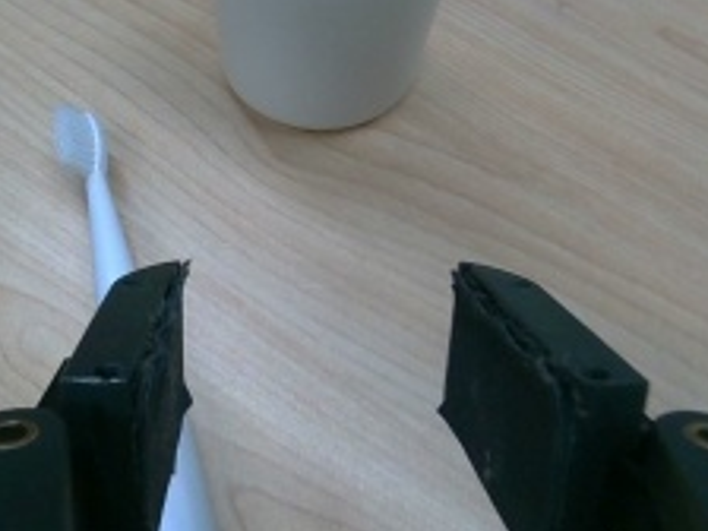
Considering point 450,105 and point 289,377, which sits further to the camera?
point 450,105

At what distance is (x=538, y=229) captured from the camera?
0.742ft

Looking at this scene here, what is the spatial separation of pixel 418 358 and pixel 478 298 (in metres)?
0.110

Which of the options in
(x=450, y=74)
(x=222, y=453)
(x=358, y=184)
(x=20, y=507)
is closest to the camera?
(x=20, y=507)

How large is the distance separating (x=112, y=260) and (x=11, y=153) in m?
0.063

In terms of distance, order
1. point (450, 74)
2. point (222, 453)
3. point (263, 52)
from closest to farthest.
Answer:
point (222, 453) → point (263, 52) → point (450, 74)

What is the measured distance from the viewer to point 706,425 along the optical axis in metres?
0.073

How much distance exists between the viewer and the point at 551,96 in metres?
0.251

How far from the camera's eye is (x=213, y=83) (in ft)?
0.785

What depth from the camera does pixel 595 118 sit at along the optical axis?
249mm

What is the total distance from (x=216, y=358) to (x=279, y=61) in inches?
3.57

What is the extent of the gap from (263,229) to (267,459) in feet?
0.235

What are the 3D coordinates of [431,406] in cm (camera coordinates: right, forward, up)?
(2.1, 19.6, -3.9)

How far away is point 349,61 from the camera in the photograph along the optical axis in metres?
0.205

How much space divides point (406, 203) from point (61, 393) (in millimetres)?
167

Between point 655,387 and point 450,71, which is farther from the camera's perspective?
point 450,71

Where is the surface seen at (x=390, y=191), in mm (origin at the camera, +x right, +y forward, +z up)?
(11, 227, 24)

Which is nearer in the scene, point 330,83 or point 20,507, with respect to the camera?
point 20,507

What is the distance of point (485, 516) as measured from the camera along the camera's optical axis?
0.184 m

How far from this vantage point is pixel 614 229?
0.752ft

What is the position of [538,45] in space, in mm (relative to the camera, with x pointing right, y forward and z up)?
(66, 262, 80)

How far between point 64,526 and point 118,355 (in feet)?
0.074

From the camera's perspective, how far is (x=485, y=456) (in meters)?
0.092
